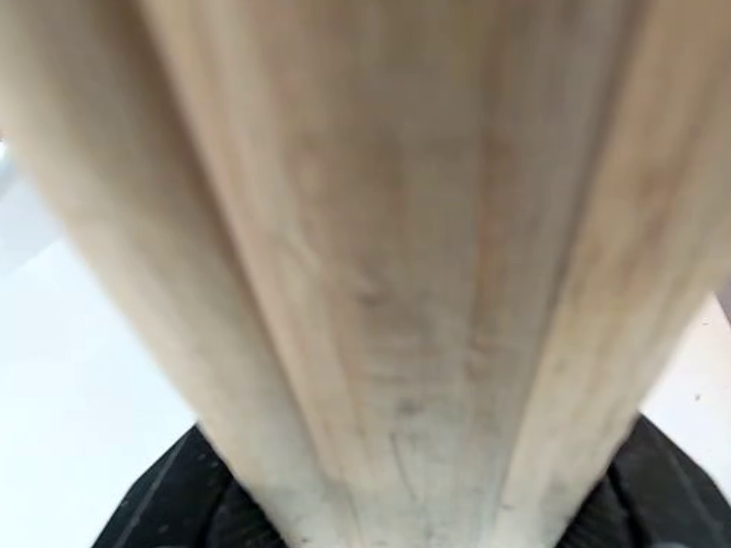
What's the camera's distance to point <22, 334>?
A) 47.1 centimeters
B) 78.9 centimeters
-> A) 47.1 centimeters
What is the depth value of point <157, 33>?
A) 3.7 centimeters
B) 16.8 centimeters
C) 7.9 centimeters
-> A) 3.7 centimeters
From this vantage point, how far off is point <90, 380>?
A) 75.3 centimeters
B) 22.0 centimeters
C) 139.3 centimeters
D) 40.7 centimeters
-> D) 40.7 centimeters
